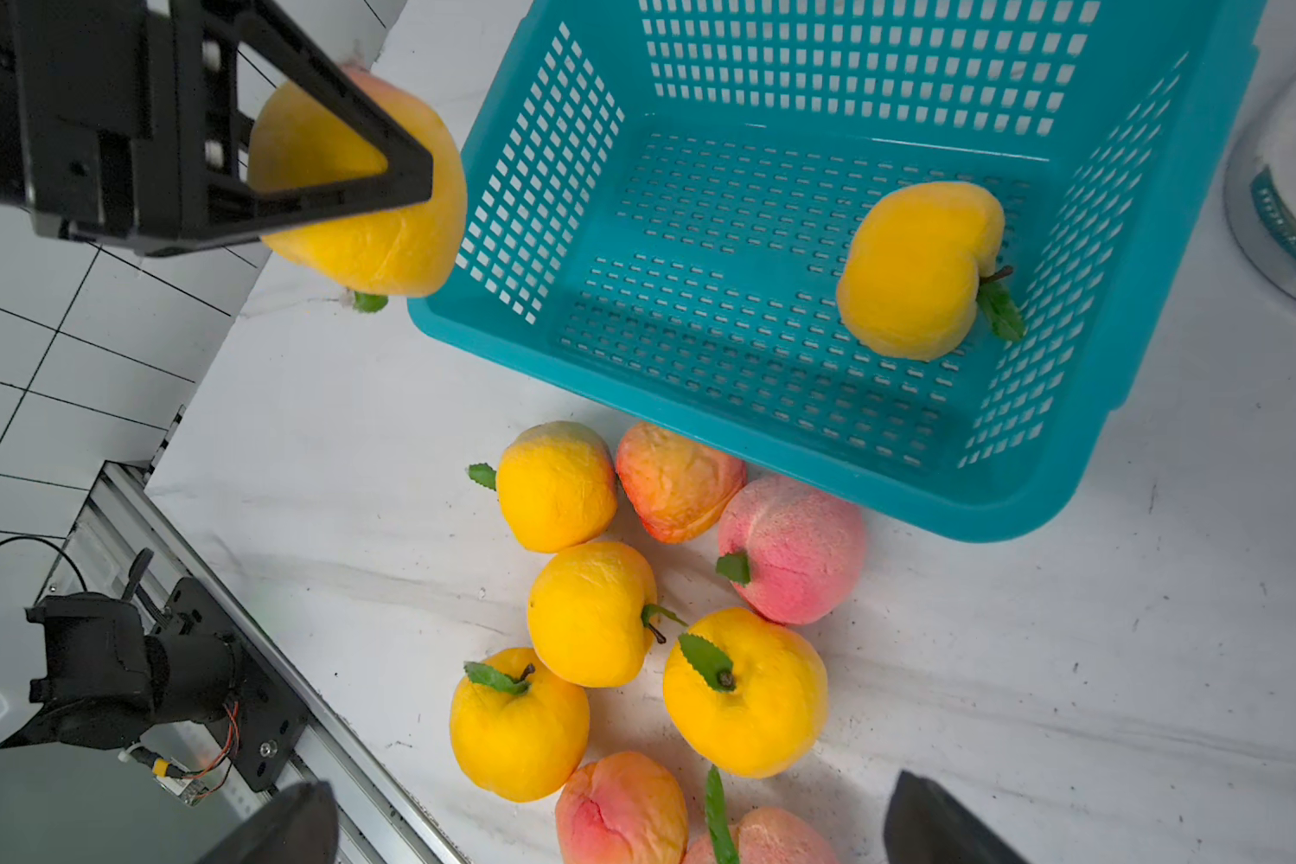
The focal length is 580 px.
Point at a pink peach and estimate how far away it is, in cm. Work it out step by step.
Position in the image: (620, 814)
Edges: (560, 843), (686, 820)
Span in the image = √((686 - 560)² + (843 - 820)²) = 128 px
True span ≈ 6.5 cm
Depth = focal length · true span / span in the image = 580 · 6.5 / 128 = 29.5 cm
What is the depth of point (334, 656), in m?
0.454
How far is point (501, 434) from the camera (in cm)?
44.2
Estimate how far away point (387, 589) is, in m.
0.448
